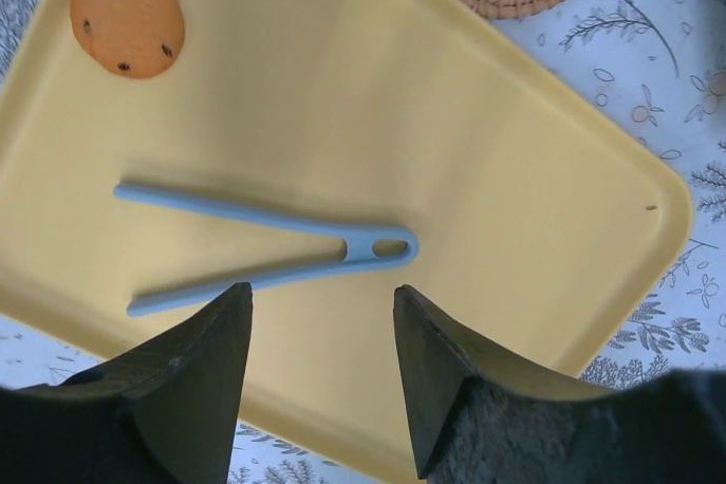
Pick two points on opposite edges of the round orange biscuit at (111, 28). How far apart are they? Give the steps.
Physical span ≈ 4.4 cm
Opposite edges: (72, 28), (184, 28)
Span in the image = 184 − 72 = 112 px
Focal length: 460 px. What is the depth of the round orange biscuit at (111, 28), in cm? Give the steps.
Depth = focal length × physical span ÷ span in the image = 460 × 4.4 ÷ 112 = 18.1 cm
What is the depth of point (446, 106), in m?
0.209
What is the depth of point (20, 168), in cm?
19.9
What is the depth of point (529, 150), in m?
0.219
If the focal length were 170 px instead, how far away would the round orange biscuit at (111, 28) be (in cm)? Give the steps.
Depth = focal length × physical span ÷ span in the image = 170 × 4.4 ÷ 112 = 6.7 cm
